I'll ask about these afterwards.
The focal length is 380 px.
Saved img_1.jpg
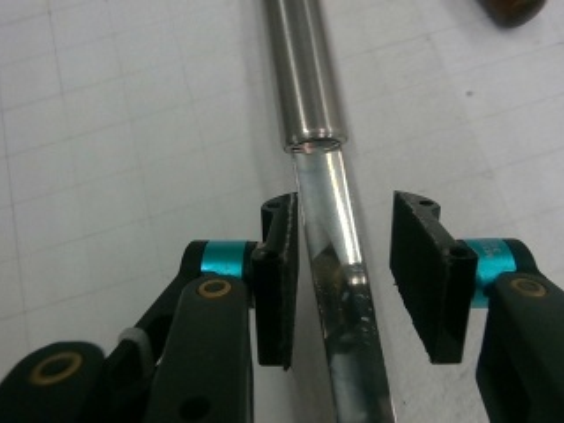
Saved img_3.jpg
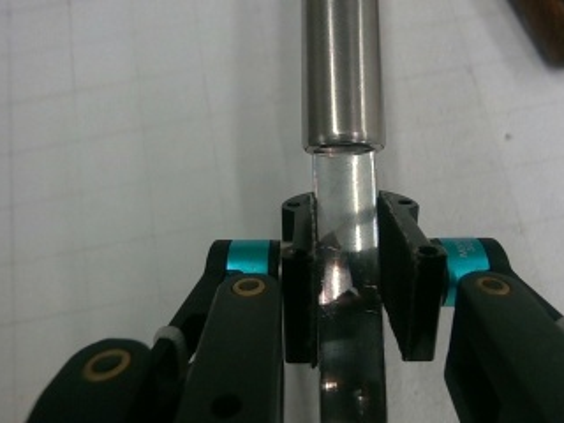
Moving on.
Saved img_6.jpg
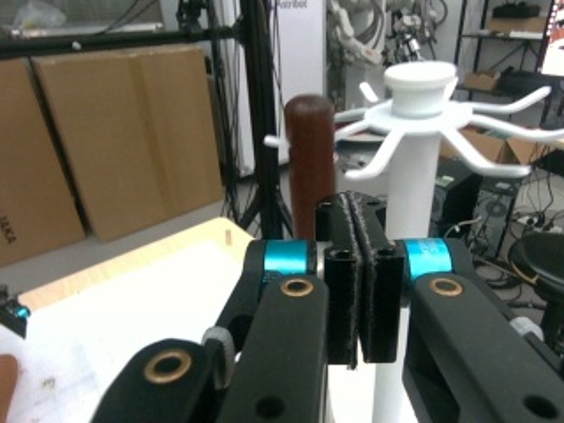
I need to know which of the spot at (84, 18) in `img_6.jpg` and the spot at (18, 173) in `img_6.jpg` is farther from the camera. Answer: the spot at (84, 18) in `img_6.jpg`
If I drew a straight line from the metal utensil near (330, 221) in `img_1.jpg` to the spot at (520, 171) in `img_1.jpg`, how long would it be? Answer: approximately 80 millimeters
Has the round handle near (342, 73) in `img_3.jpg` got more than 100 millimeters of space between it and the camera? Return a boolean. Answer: false
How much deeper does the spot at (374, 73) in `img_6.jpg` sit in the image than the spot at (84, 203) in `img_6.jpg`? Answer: approximately 1095 millimeters
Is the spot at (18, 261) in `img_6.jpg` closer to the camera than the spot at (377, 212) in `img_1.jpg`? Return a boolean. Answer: false
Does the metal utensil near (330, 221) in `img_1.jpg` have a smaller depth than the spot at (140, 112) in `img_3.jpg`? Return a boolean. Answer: true
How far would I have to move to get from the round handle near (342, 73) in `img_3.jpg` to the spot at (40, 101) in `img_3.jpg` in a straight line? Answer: approximately 118 millimeters
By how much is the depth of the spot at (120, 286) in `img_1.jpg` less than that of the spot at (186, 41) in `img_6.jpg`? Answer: 1230 millimeters
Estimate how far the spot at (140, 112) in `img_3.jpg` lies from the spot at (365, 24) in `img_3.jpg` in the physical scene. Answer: approximately 89 millimeters
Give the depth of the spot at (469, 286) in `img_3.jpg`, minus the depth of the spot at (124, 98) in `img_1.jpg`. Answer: -83 millimeters
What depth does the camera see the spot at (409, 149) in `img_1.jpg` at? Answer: approximately 134 millimeters
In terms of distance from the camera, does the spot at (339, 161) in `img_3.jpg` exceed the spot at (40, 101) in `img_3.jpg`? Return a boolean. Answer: false
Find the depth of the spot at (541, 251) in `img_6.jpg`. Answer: approximately 1043 millimeters
